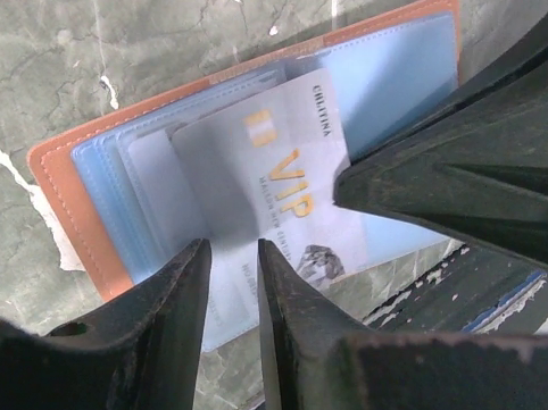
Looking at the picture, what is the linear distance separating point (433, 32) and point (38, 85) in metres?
0.133

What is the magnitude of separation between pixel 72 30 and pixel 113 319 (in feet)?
0.274

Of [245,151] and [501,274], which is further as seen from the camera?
[501,274]

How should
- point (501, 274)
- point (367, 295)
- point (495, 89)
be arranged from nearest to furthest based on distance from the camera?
point (495, 89) → point (367, 295) → point (501, 274)

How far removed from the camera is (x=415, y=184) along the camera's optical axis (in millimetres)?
150

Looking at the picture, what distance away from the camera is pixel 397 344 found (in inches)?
1.44

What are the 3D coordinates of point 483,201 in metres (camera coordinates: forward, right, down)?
(0.148, 0.068, -0.001)

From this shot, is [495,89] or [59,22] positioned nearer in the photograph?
[59,22]

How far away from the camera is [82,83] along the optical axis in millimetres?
125

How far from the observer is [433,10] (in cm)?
17.1

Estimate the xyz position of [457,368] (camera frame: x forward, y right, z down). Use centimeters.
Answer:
(3.6, 1.4, 1.3)

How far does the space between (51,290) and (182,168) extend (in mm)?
61

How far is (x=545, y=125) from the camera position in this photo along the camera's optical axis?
12.7 cm

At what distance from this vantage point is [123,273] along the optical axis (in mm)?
151

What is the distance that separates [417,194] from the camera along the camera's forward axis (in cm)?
15.2

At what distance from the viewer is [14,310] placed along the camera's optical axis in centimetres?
14.1

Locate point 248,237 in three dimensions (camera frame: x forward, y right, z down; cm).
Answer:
(15.9, -0.9, 1.2)

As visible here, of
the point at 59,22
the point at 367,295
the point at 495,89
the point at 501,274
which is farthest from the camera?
the point at 501,274

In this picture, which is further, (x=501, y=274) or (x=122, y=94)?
(x=501, y=274)

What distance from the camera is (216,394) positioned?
200 mm

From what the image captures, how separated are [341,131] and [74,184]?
0.090 meters

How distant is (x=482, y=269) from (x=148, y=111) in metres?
0.209

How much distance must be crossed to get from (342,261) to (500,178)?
6.7 centimetres
